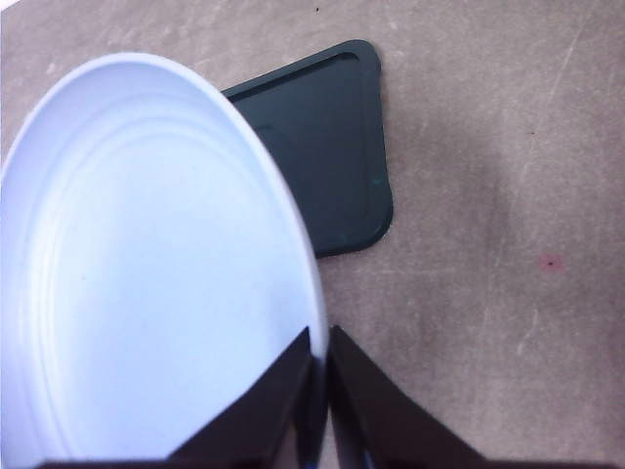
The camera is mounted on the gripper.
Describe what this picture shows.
A white plate is seen up close near dark gripper fingers, with a dark, flat, tray-like object behind it on a brownish-grey surface.

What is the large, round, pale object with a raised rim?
It is a white plate.

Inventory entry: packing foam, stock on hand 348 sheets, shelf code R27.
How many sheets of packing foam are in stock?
There are 348 sheets of packing foam in stock.

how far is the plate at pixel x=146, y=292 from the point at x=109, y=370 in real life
43 mm.

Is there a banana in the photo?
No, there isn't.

